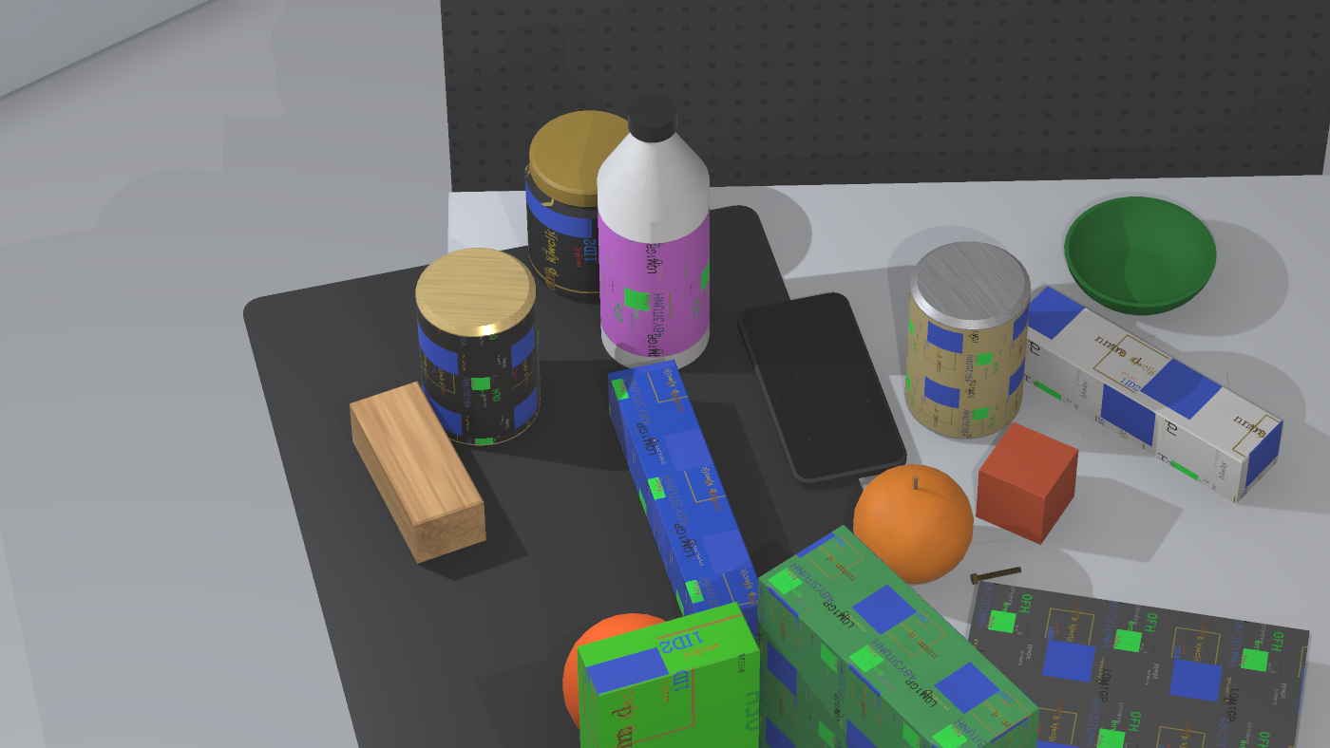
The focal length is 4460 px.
The block seen at <417, 472> length? Tell me briefly.
Answer:
Judging from the image, the block seen at <417, 472> is about 0.11 m long.
What's the block seen at <417, 472>'s width? Tell me briefly.
Answer:
In reality, the block seen at <417, 472> is 0.05 m wide.
How far should the jaws open to grab the bowl? Tell me briefly.
Answer:
Side to side, the width of the bowl is about 0.10 m.
